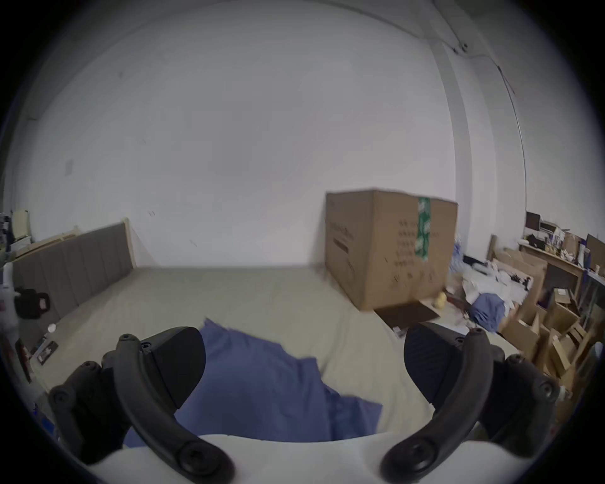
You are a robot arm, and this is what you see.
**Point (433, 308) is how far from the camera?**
approximately 26.2 inches

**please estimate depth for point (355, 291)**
approximately 29.9 inches

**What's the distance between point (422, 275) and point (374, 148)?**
approximately 37.0 inches

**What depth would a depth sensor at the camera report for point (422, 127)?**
approximately 44.3 inches

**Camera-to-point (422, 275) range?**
approximately 28.0 inches

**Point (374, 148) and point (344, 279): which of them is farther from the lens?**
point (374, 148)

